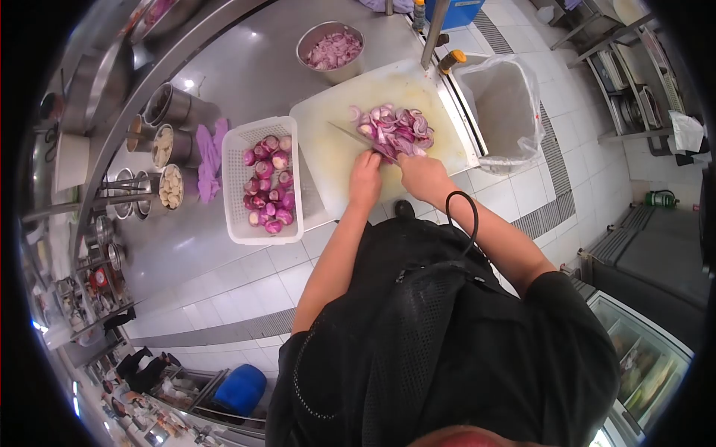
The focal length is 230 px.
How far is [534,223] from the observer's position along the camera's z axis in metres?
1.324

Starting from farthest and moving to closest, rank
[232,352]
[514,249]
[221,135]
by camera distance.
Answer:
[232,352], [221,135], [514,249]

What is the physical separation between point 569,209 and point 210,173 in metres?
2.165

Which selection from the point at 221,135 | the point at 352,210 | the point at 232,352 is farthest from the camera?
the point at 232,352

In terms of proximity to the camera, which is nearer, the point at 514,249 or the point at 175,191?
the point at 514,249

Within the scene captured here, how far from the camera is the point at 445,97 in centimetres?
54.7

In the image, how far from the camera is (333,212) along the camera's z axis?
23.40 inches

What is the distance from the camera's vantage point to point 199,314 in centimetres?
164.0

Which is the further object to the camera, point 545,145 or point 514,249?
point 545,145

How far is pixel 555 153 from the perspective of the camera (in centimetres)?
124.3

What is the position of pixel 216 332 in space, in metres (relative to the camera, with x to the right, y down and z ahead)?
(-1.458, 1.088, 1.630)

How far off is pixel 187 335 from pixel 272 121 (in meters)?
2.648

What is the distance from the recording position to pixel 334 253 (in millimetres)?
457

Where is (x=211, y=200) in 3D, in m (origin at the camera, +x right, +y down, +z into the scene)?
(-0.522, -0.061, 0.628)

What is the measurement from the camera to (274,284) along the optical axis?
5.041 ft

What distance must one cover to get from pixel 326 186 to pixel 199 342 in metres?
2.458

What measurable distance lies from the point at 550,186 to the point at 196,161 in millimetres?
2067

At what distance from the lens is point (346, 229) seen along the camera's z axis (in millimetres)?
496

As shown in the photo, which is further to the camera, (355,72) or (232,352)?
(232,352)

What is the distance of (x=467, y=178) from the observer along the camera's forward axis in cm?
133.8

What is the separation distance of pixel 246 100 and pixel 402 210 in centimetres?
101.0

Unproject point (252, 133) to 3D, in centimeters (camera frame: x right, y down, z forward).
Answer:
(-31.7, -23.5, 53.8)

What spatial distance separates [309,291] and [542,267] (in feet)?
1.341
